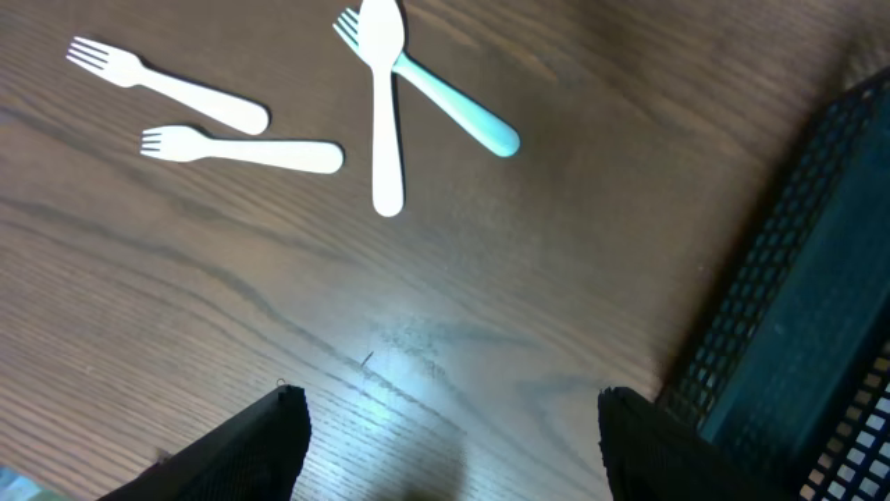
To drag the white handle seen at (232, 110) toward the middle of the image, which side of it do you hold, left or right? Right.
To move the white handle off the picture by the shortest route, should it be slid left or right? Left.
